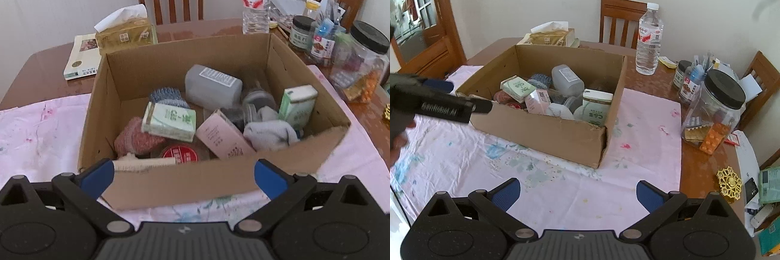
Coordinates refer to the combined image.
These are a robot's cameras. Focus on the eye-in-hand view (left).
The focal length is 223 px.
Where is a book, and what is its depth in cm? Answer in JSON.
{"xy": [80, 62], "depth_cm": 49.6}
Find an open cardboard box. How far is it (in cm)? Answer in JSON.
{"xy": [186, 185], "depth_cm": 21.8}
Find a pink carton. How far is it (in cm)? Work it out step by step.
Position in the image: (224, 136)
Endpoints: (213, 152), (237, 128)
Apparent size = sqrt((237 - 213)**2 + (152 - 128)**2) = 34 px
True size ~ 4.2 cm
Depth = focal length * true size / apparent size = 223 * 4.2 / 34 = 27.5 cm
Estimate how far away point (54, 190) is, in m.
0.082
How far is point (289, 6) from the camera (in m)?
1.067
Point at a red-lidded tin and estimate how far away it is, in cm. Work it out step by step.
Position in the image: (181, 153)
Endpoints: (160, 155), (196, 152)
Apparent size = sqrt((196 - 160)**2 + (155 - 152)**2) = 36 px
True size ~ 4.5 cm
Depth = focal length * true size / apparent size = 223 * 4.5 / 36 = 27.9 cm
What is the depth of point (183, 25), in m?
0.647
